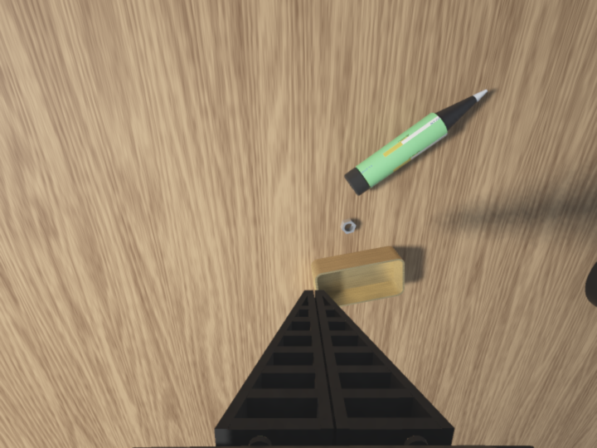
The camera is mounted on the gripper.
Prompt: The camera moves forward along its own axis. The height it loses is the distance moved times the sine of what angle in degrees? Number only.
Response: 64

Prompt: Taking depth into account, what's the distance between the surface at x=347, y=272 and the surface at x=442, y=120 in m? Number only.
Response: 0.130

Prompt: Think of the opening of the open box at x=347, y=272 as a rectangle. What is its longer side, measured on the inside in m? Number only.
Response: 0.066

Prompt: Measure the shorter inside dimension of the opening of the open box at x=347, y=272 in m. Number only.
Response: 0.032

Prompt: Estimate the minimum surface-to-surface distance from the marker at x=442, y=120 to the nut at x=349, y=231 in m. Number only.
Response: 0.022

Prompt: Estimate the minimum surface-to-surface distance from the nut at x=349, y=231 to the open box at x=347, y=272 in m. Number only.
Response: 0.021

